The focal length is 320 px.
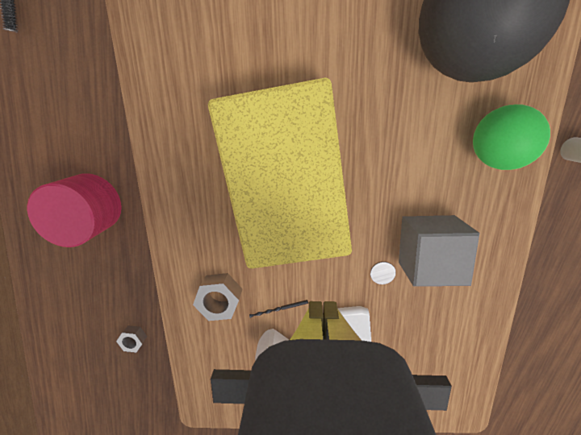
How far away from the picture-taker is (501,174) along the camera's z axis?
228 millimetres

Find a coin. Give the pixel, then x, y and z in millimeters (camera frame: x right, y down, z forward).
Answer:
(382, 272), at (73, 44, 254)

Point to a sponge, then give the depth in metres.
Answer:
(284, 172), 0.197 metres

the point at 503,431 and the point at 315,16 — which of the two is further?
the point at 503,431

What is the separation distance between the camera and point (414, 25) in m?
0.20

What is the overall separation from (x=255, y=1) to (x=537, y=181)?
0.745ft

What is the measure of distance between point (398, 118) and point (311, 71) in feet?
0.22

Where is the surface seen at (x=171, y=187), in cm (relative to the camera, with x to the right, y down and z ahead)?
(-8.9, -2.3, 24.0)

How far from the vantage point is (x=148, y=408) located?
1.032 ft

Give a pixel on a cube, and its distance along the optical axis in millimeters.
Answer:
(437, 250), 207 millimeters

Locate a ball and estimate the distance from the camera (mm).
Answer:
[511,137], 184 mm

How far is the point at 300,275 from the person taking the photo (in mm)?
260

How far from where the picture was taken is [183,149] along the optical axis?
231 mm

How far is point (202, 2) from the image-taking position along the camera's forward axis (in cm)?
20.1

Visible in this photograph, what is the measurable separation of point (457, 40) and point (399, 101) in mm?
61

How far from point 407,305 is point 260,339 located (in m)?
0.13

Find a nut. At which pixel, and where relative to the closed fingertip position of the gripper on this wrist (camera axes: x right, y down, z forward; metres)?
[214,305], offset (-0.080, 0.019, 0.089)

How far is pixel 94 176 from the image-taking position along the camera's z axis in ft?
0.78

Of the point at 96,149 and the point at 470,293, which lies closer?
the point at 96,149

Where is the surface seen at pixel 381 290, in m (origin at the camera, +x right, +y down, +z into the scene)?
(0.074, 0.060, 0.262)

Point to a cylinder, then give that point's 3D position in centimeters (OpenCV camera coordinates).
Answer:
(73, 209), at (-14.2, -0.5, 21.1)

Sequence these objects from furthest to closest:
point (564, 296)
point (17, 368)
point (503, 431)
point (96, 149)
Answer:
point (17, 368) → point (503, 431) → point (564, 296) → point (96, 149)

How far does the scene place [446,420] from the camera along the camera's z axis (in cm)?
30.4
